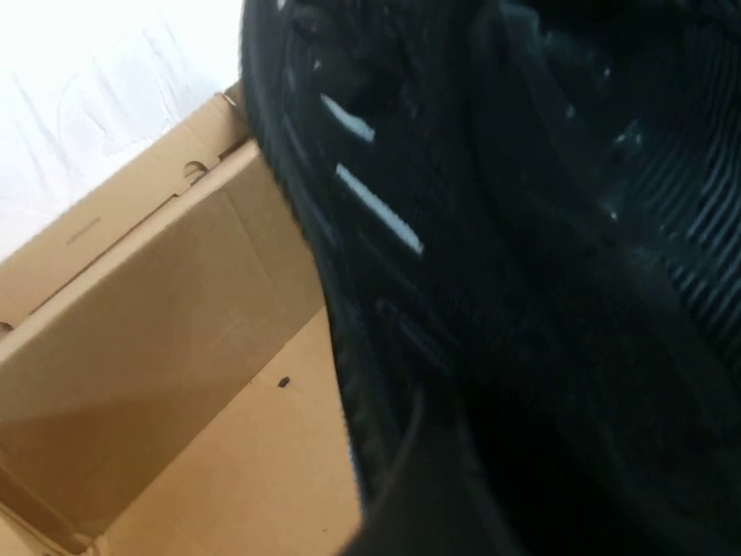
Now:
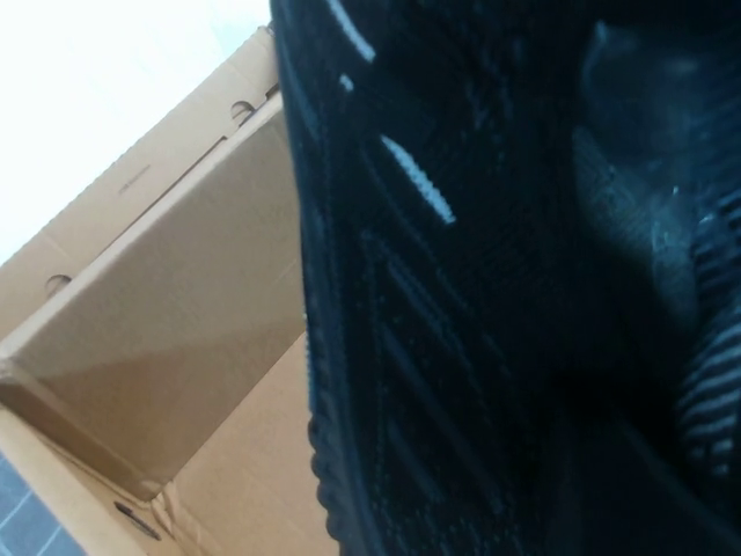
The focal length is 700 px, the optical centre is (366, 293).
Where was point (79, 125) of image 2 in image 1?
[31, 177]
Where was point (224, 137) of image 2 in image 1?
[174, 194]
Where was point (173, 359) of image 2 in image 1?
[111, 412]
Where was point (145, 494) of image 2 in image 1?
[75, 546]
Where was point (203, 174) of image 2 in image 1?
[154, 234]
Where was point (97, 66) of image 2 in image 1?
[55, 122]
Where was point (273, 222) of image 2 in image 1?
[220, 282]
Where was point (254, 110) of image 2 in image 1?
[206, 170]
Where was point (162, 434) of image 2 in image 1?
[96, 488]
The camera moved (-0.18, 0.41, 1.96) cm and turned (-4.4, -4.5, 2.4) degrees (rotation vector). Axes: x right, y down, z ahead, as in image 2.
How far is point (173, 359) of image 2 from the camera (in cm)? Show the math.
Match in image 1: (111, 412)
Lens distortion: small
With the camera's turn undone = (111, 412) rotated by (4.4, 4.5, -2.4) degrees = (178, 364)
Shift in x = 178 - 173 = 5 px, too small to triangulate
Depth ≈ 34.8 cm
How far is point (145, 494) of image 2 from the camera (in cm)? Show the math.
Match in image 1: (75, 546)
Lens distortion: small
With the camera's turn undone = (75, 546) rotated by (4.4, 4.5, -2.4) degrees = (153, 491)
Shift in x = 153 - 145 = 8 px, too small to triangulate
Depth ≈ 36.5 cm
